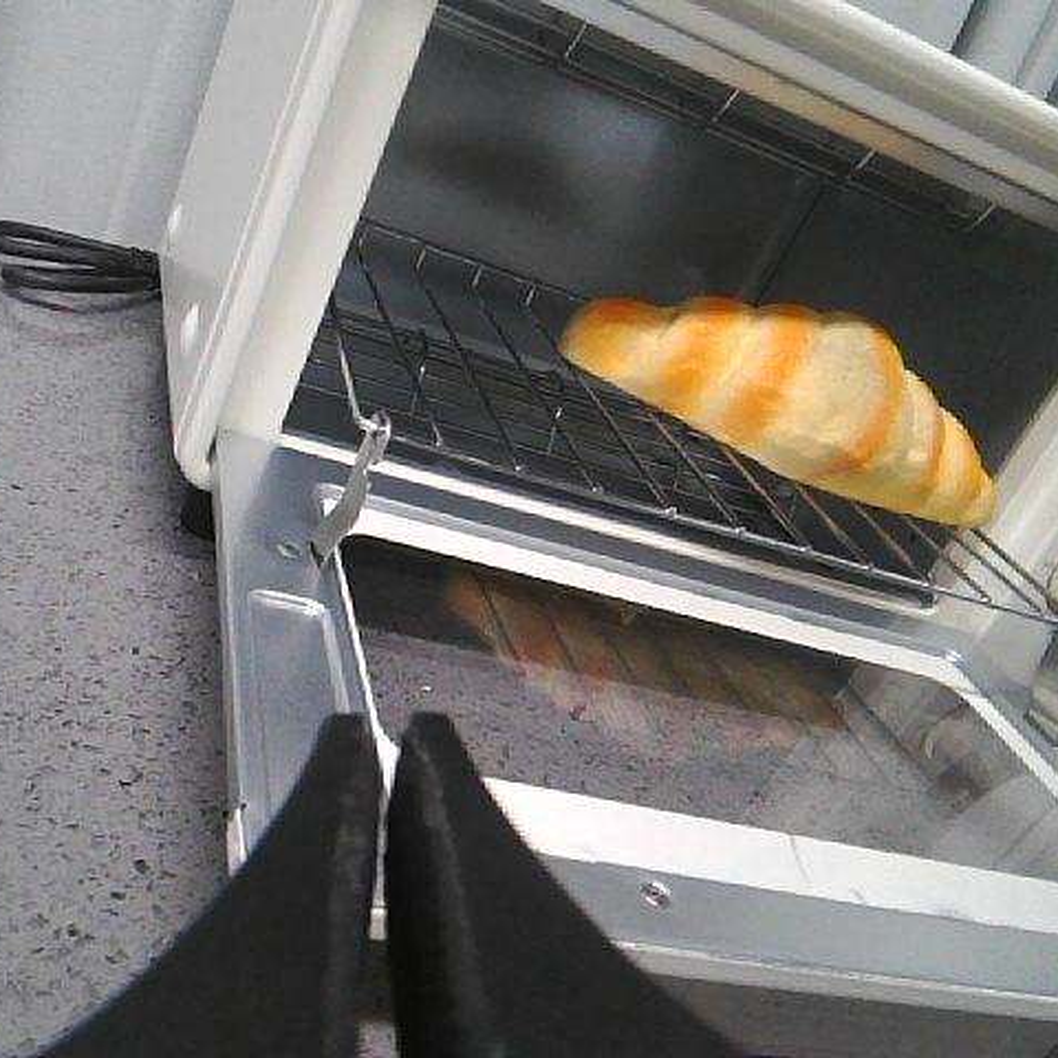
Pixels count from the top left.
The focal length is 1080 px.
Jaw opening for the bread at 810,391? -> The bread at 810,391 is roughly 51 mm across.
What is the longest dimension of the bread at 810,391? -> Taking its longest dimension, the bread at 810,391 measures about 138 mm.
